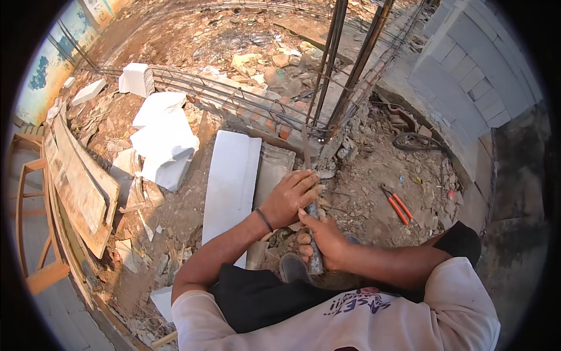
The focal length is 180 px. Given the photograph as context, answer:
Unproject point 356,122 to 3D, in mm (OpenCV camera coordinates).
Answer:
(377, -297, 841)

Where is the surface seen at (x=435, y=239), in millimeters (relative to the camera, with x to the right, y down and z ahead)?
(433, 167, 349)

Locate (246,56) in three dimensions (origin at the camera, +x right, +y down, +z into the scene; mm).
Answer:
(-213, -719, 851)

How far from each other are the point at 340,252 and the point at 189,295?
0.276 metres

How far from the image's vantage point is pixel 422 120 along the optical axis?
0.741 meters

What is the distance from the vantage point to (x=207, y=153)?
781 mm

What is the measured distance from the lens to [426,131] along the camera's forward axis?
2.461 feet

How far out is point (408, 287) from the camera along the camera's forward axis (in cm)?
24.8

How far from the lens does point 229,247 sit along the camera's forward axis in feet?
1.113

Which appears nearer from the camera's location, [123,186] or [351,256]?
[351,256]

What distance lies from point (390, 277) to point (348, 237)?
1.231 ft

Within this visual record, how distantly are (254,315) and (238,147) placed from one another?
0.621 m

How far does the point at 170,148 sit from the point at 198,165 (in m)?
0.182

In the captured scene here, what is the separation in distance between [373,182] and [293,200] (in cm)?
54.3

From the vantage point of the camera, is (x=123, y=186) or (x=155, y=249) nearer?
(x=123, y=186)

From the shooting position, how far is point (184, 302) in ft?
0.703

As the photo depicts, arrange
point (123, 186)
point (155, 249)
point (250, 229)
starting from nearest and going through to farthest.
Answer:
point (250, 229), point (123, 186), point (155, 249)

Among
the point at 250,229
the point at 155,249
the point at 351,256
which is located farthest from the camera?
the point at 155,249

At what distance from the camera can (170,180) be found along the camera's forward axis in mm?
646

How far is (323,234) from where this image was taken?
29.7 centimetres

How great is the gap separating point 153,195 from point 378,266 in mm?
902

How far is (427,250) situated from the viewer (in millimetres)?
243
